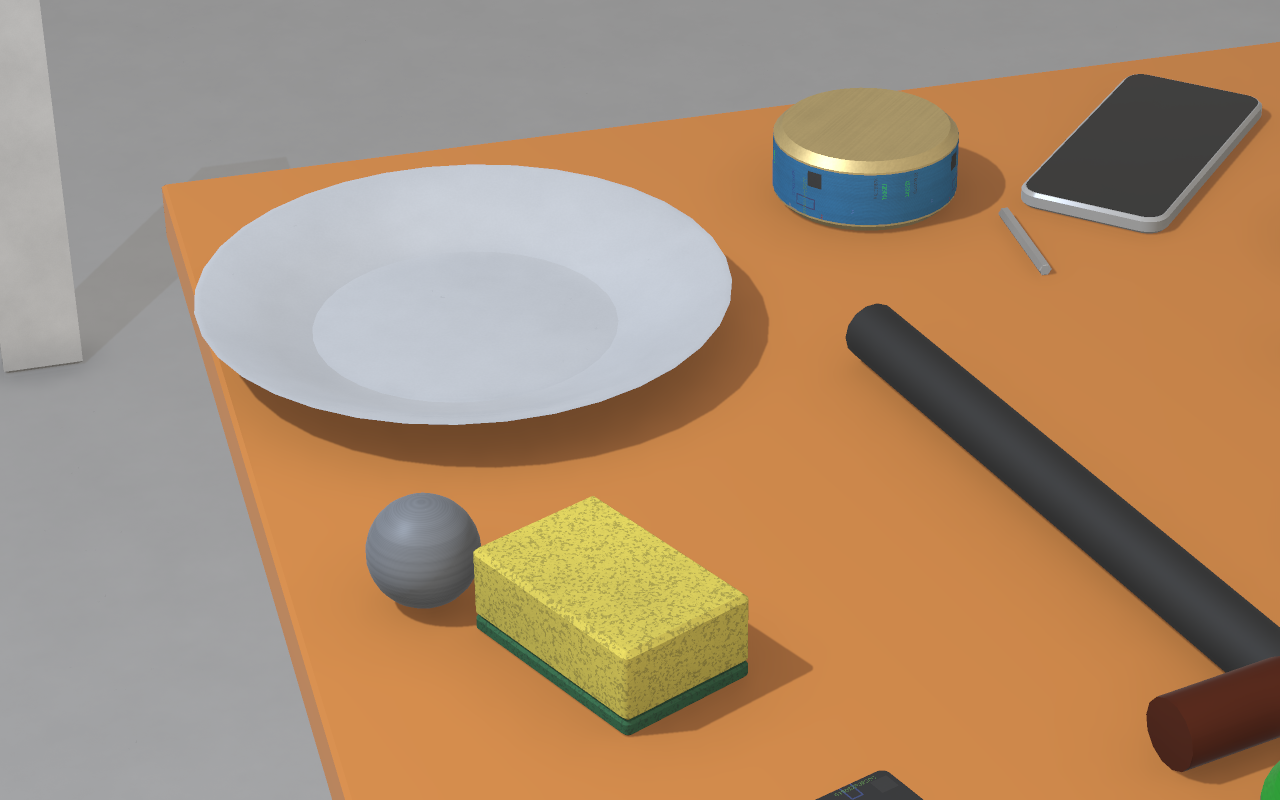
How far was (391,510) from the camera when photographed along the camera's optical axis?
3.739ft

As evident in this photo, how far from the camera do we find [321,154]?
3.11 m

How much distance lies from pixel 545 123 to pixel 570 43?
0.20 metres

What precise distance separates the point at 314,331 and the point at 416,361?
0.05 m

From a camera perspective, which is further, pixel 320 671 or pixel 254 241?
pixel 254 241

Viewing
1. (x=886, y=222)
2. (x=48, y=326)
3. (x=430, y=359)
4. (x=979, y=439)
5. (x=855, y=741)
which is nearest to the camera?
(x=855, y=741)

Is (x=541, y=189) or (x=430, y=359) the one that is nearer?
(x=430, y=359)

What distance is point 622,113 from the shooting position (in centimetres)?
318.2

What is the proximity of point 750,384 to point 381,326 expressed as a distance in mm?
163

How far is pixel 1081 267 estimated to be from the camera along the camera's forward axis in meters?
1.38

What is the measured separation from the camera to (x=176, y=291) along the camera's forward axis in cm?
287.0

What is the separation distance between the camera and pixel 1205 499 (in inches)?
47.75

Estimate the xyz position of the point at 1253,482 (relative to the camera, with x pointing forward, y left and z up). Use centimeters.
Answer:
(122.3, -24.1, -3.2)

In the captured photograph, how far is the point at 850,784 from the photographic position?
3.480 feet

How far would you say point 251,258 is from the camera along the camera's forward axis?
1.35m

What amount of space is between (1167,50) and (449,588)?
229.3cm

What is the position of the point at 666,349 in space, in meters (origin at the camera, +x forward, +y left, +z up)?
(1.285, -0.011, 0.021)
